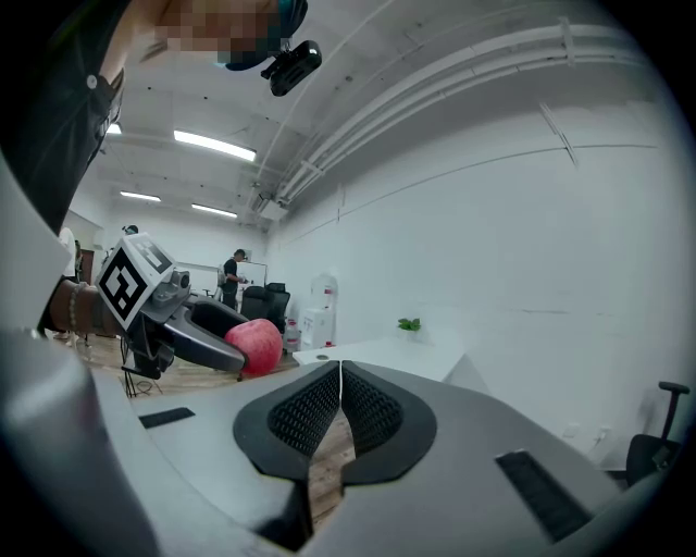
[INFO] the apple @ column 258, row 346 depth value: 0.18 m
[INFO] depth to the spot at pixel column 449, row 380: 0.92 m
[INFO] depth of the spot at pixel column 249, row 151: 1.57 m
